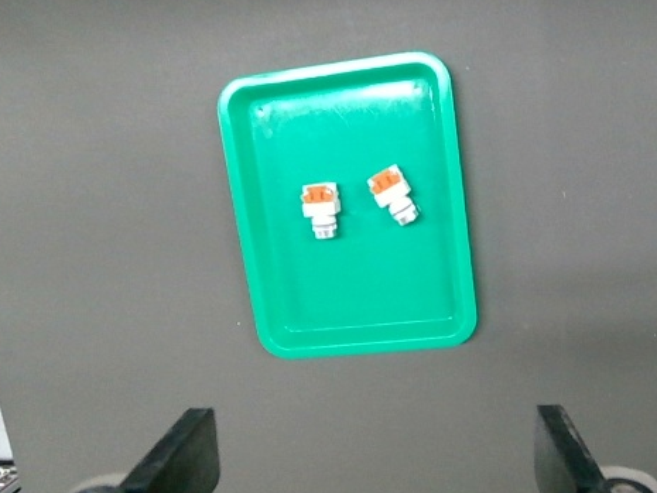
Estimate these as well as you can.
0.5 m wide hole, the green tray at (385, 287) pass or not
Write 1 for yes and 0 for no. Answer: 1
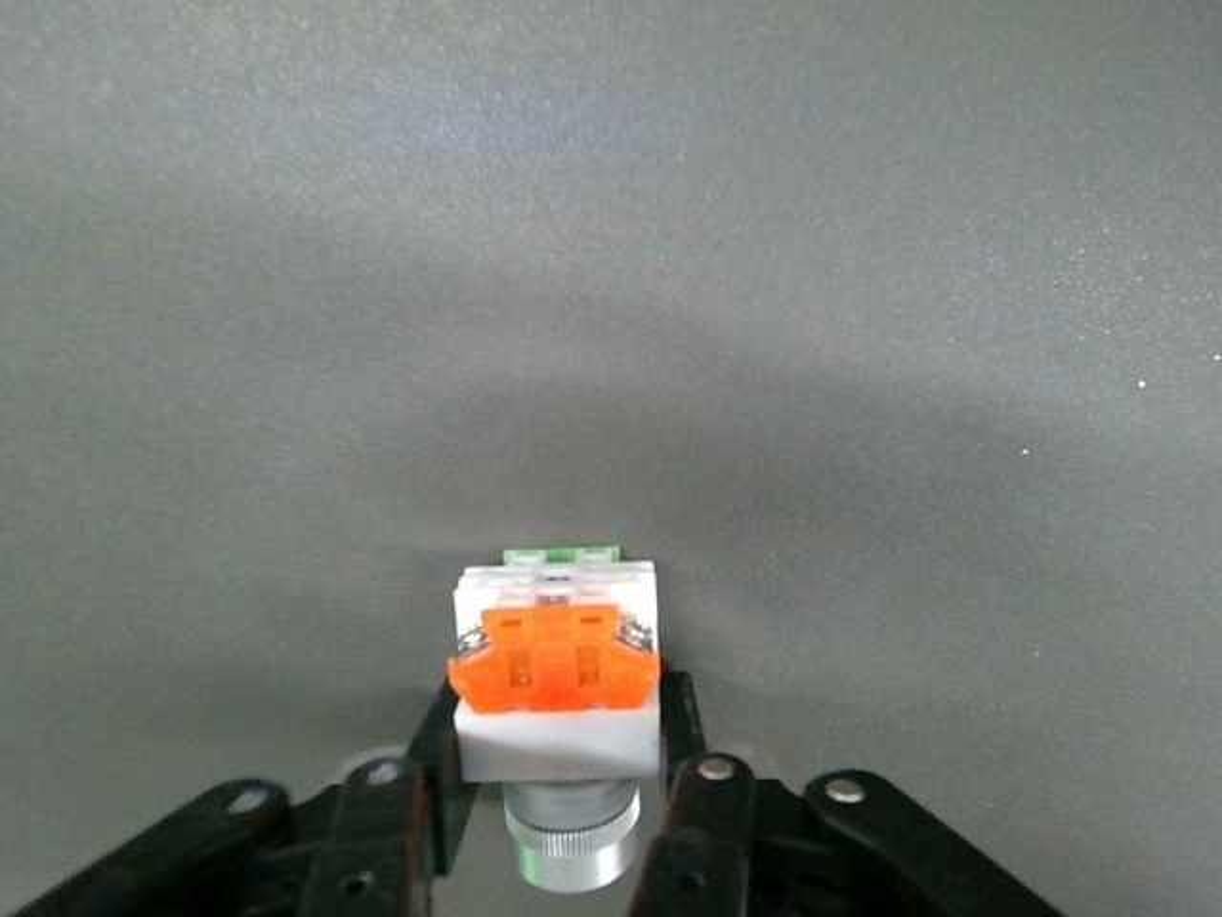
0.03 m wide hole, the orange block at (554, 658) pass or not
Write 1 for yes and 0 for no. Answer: 1
